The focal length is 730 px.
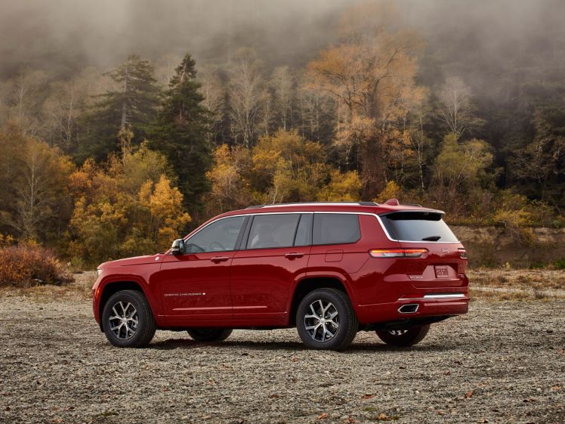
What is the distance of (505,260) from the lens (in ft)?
175

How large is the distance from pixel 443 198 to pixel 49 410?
5953cm

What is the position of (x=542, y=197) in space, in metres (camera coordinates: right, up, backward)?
(25.49, 1.41, -71.04)

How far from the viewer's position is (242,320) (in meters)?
10.4

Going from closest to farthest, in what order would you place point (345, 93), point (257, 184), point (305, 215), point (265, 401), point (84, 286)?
point (265, 401) → point (305, 215) → point (84, 286) → point (345, 93) → point (257, 184)

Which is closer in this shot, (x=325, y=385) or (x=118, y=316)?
(x=325, y=385)

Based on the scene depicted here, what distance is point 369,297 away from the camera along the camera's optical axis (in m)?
9.44

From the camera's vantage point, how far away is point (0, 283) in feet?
88.9

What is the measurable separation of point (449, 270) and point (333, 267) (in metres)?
1.61

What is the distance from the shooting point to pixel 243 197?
70.1 m

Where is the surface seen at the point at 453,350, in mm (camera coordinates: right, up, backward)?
(2401, -1940, -10189)

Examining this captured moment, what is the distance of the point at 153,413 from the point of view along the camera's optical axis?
20.3 ft

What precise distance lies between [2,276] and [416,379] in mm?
22829

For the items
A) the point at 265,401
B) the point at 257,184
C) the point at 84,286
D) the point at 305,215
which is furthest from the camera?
the point at 257,184

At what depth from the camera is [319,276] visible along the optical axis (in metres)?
9.79

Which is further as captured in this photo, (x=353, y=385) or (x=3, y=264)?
(x=3, y=264)

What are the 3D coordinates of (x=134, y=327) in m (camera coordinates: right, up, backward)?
(-2.27, -1.78, -11.24)

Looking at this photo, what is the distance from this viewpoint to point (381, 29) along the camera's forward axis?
5823 cm

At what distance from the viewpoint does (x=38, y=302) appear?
21.4 meters

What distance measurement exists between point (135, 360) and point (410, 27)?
174ft

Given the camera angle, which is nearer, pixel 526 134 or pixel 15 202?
pixel 15 202

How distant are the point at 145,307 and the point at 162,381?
345 cm

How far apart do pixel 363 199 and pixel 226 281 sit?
171 ft
